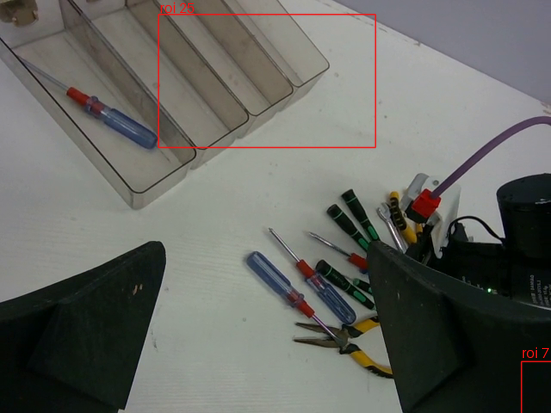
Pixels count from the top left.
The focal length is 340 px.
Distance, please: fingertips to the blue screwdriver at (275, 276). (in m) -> 0.248 m
